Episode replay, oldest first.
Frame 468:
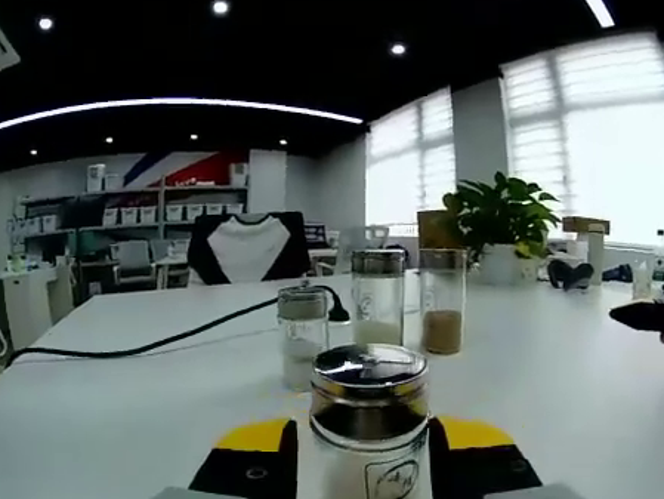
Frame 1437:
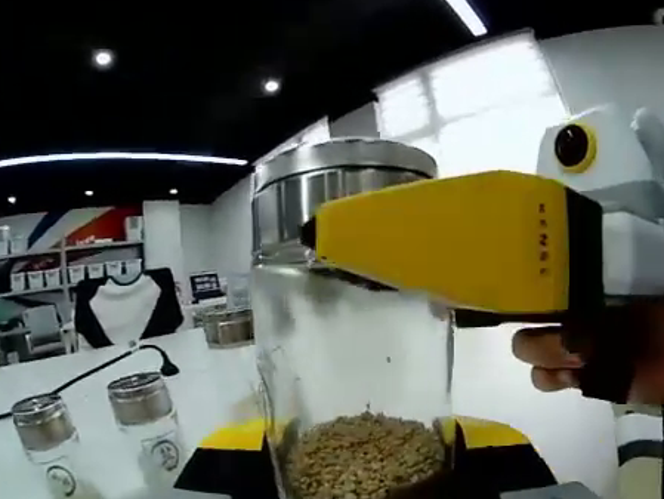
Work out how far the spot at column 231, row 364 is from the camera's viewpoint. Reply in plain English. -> The camera is separated from the spot at column 231, row 364 by 0.202 m.
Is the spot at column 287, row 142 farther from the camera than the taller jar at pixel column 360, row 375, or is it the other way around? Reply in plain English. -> Out of the spot at column 287, row 142 and the taller jar at pixel column 360, row 375, the one further from the camera is the spot at column 287, row 142.
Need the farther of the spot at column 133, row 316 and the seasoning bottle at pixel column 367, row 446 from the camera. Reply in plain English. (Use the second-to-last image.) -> Of the spot at column 133, row 316 and the seasoning bottle at pixel column 367, row 446, the one sitting further away is the spot at column 133, row 316.
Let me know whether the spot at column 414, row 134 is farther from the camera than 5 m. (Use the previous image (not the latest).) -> no
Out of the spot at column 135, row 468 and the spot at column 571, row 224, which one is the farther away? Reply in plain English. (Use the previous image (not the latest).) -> In terms of distance to the camera, between the spot at column 135, row 468 and the spot at column 571, row 224 the larger belongs to the spot at column 571, row 224.
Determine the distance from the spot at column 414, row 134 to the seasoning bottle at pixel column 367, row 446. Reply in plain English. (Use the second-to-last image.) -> The direct distance between the spot at column 414, row 134 and the seasoning bottle at pixel column 367, row 446 works out to 3.944 m.
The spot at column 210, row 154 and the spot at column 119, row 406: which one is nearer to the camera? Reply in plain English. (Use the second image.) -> When the spot at column 210, row 154 and the spot at column 119, row 406 are compared by distance to the camera, the closer is the spot at column 119, row 406.
